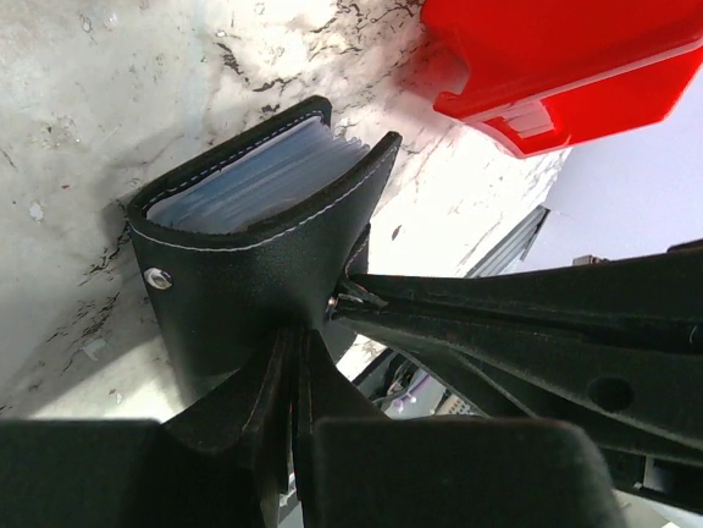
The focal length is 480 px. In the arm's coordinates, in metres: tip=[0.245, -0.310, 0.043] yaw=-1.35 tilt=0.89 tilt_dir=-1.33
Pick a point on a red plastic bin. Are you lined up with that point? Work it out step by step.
Red plastic bin: at (574, 61)
Where the gripper would land if it went straight down: (230, 294)
Offset right in the picture ~ 0.085 m
Offset up in the picture ~ 0.066 m
Picture right, in the arm's axes = (cos(yaw), sin(yaw)) = (cos(-1.35), sin(-1.35)) = (0.219, -0.976)
Picture up, in the arm's axes = (-sin(yaw), cos(yaw)) = (0.976, 0.219)
Move = offset right * picture right + offset up * picture up = 0.085 * (0.219, -0.976) + 0.066 * (0.976, 0.219) = (0.083, -0.069) m
Target = tip + move = (0.245, -0.310) + (0.083, -0.069) = (0.328, -0.379) m
Length of the move = sqrt(0.083**2 + (-0.069)**2) = 0.108 m
Lined up (within 0.02 m)? 0.108 >= 0.02, so no
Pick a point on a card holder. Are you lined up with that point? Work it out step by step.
Card holder: at (243, 260)
Where the gripper would land if it went straight down: (230, 294)
Offset right in the picture ~ -0.014 m (as if seen from straight overhead; perspective puts the point's pixel right of the landing spot)
Offset up in the picture ~ 0.047 m
Picture right, in the arm's axes = (cos(yaw), sin(yaw)) = (cos(-1.35), sin(-1.35)) = (0.219, -0.976)
Picture up, in the arm's axes = (-sin(yaw), cos(yaw)) = (0.976, 0.219)
Move = offset right * picture right + offset up * picture up = -0.014 * (0.219, -0.976) + 0.047 * (0.976, 0.219) = (0.043, 0.024) m
Target = tip + move = (0.245, -0.310) + (0.043, 0.024) = (0.288, -0.286) m
Length of the move = sqrt(0.043**2 + 0.024**2) = 0.049 m
Lined up (within 0.02 m)? 0.049 >= 0.02, so no
